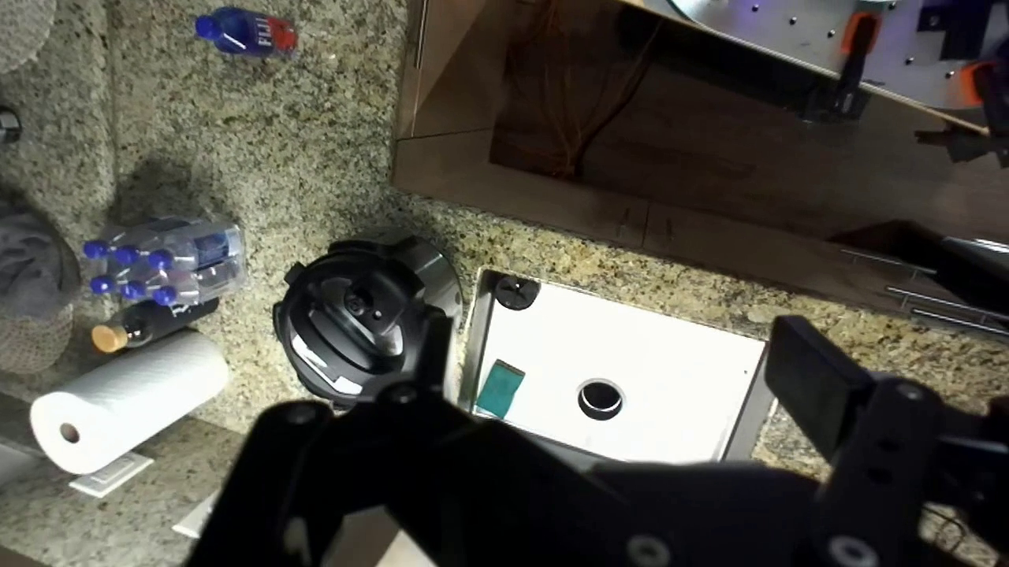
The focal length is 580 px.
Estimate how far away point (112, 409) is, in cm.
98.1
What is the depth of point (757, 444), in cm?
98.1
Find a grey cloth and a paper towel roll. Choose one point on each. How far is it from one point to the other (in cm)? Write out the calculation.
Grey cloth: pixel (40, 272), depth ≈ 103.9 cm
Paper towel roll: pixel (103, 414), depth ≈ 96.6 cm
Difference in the image plane ≈ 29.0 cm
Depth difference = 103.9 - 96.6 = 7.3 cm
Distance = √(difference in the image plane² + depth difference²) = √(29.0² + 7.3²) = 29.9 cm
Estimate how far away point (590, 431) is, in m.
1.226
